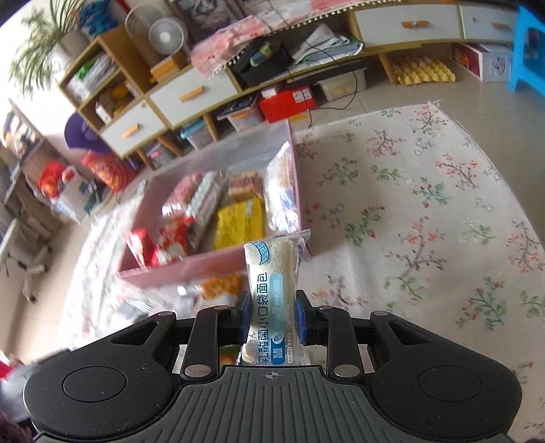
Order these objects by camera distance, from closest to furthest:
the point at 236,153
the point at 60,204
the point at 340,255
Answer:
the point at 340,255, the point at 236,153, the point at 60,204

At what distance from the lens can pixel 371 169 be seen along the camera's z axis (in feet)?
0.87

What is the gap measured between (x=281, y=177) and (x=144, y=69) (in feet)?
3.44

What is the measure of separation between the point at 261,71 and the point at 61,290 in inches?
64.49

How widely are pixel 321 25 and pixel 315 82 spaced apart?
244mm

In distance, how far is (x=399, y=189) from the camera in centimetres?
23.5

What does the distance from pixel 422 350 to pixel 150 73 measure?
49.31 inches

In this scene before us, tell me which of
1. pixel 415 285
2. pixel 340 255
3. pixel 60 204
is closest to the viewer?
pixel 415 285

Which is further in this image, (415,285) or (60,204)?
(60,204)

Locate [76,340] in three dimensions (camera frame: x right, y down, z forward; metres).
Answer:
(-0.342, 0.182, 0.314)

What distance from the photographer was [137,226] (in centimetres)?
32.7

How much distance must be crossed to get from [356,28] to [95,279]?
1057mm

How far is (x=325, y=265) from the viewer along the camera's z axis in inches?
8.90

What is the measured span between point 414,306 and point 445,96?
3.156 feet

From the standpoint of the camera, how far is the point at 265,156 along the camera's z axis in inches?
13.78

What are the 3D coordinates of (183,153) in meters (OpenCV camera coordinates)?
(-0.457, -0.412, 1.181)

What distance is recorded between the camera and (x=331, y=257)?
228mm

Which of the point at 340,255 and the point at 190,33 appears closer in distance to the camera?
the point at 340,255

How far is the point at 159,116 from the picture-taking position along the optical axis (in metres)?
0.95

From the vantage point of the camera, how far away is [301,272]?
232 millimetres

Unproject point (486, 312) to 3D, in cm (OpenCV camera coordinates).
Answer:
(16.6, 5.9, 13.9)

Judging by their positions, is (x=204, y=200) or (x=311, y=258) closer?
(x=311, y=258)

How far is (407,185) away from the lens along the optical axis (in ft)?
0.77
